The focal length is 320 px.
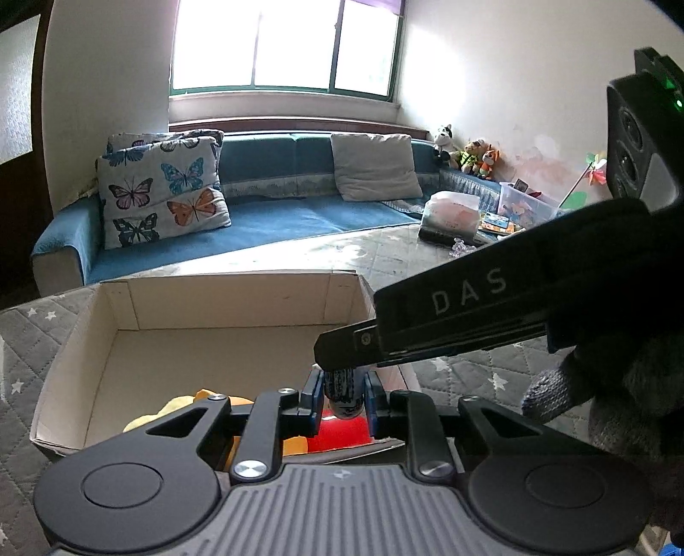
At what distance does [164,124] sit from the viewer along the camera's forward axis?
53.03 inches

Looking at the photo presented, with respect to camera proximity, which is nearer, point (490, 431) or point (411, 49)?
point (490, 431)

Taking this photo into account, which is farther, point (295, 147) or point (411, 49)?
point (411, 49)

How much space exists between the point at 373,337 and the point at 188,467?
77 millimetres

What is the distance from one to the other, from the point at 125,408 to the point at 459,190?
234.3cm

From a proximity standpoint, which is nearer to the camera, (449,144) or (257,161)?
(257,161)

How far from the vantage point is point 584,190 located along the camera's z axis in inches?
56.37

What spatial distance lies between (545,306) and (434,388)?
0.264 metres

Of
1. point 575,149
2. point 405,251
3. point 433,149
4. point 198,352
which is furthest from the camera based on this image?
point 433,149

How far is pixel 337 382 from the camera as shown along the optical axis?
5.34 inches

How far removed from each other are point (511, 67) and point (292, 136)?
65.72 inches

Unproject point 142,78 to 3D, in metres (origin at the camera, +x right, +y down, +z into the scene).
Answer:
(-1.084, -1.196, 1.119)

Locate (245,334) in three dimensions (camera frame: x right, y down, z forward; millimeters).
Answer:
(-105, 36, 326)

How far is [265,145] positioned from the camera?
1.614 m

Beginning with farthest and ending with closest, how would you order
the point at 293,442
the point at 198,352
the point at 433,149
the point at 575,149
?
the point at 433,149
the point at 575,149
the point at 198,352
the point at 293,442

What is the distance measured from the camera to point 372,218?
1.630 m

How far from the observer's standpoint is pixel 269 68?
2.032m

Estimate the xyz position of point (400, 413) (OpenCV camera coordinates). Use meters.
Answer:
(0.019, 0.038, 0.100)

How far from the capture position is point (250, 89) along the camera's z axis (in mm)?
2036

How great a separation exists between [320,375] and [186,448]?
0.255 ft

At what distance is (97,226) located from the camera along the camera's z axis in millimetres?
1054

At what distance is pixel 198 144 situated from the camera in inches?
49.37

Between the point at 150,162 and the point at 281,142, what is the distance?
0.782 meters
